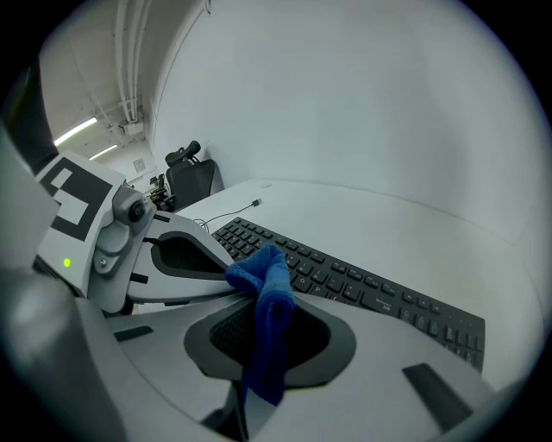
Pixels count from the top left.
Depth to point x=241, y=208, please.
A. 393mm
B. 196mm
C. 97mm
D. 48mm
A.
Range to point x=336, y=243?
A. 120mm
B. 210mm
B.
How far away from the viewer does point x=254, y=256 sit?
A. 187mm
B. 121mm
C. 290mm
B.
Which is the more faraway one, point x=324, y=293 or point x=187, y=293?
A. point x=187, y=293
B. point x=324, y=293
B.
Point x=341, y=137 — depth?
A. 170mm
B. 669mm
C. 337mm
C.
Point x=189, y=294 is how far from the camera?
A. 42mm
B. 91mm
B.
